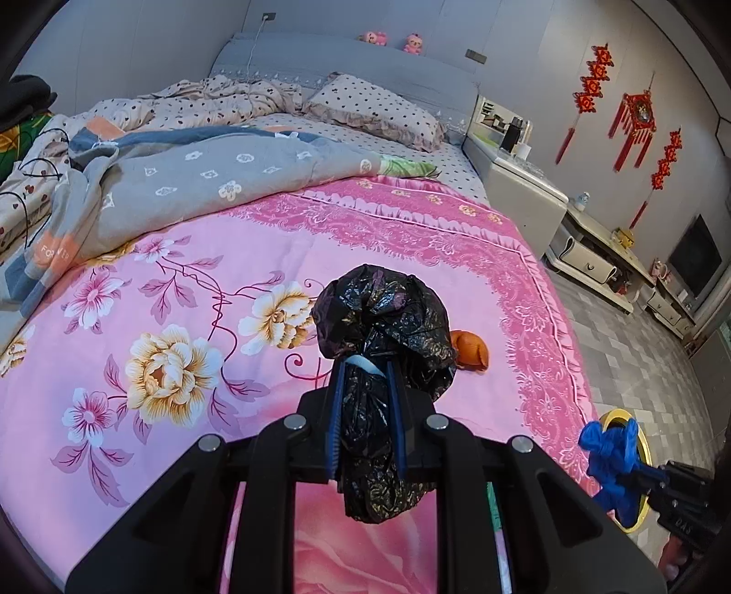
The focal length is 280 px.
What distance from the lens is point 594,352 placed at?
125.7cm

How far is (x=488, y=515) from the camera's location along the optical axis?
4.4 centimetres

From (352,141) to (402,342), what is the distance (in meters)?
1.232

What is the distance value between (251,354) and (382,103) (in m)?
1.562

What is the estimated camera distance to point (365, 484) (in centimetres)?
8.9

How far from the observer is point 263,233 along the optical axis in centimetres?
40.6

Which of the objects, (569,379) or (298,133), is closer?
(569,379)

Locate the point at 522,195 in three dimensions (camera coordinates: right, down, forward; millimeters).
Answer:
(693, -452, 1056)

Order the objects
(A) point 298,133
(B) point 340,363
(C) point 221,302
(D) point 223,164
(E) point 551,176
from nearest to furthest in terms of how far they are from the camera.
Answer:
1. (B) point 340,363
2. (C) point 221,302
3. (D) point 223,164
4. (A) point 298,133
5. (E) point 551,176

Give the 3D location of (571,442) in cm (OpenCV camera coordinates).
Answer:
(25.3, 18.0, 24.3)

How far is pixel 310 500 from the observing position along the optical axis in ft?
0.563

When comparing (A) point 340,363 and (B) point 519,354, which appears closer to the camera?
(A) point 340,363

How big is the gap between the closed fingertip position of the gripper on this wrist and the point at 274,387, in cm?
15.1

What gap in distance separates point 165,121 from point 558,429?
1362 millimetres

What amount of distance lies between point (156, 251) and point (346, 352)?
36.3 centimetres

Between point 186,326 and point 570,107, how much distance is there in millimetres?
2724

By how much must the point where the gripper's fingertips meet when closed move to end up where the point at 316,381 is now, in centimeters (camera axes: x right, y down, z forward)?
(-4.8, 4.7, 12.9)

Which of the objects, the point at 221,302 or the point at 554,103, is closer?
the point at 221,302

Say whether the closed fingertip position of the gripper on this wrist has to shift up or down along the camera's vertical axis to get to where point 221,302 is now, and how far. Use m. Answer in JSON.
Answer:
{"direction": "up", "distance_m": 0.029}

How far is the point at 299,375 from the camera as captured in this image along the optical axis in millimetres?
260

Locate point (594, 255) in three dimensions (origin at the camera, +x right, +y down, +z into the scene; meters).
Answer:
(1.728, -0.317, 1.600)

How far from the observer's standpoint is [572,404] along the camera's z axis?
0.295 metres

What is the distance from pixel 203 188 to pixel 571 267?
2.261m

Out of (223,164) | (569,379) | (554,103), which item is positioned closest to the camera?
(569,379)

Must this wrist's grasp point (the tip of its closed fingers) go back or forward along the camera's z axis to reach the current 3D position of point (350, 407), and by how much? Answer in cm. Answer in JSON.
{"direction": "back", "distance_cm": 2.6}

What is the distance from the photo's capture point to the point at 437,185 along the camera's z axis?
72.5 centimetres

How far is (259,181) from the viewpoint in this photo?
473 millimetres
